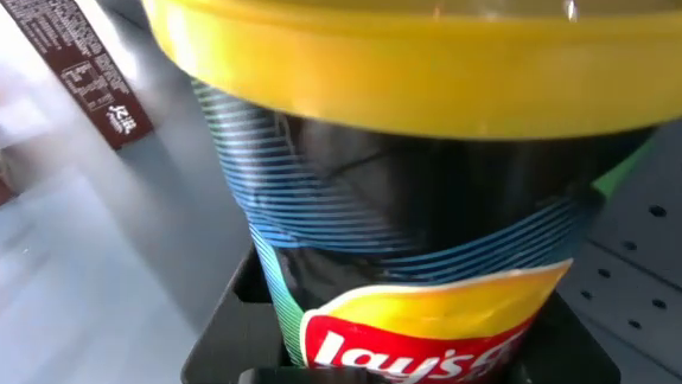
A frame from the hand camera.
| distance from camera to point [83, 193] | 13.6in. |
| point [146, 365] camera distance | 9.3in. |
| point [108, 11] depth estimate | 23.5in. |
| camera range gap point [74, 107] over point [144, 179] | 3.7in. |
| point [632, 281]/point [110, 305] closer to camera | Point [632, 281]. |
